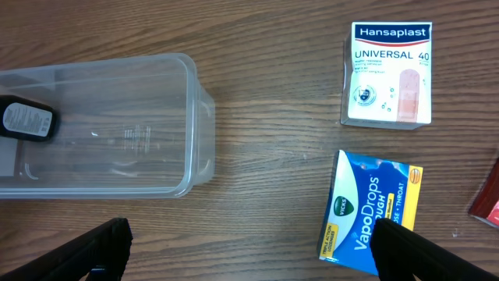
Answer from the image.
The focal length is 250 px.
how far sideways is the container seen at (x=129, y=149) from the tool tip
In m, please. Left by 0.161 m
Would you say the dark bottle is less than 0.2 m from the gripper's fingertips? (yes/no) No
Camera distance of the container? In m, please. Approx. 0.341 m
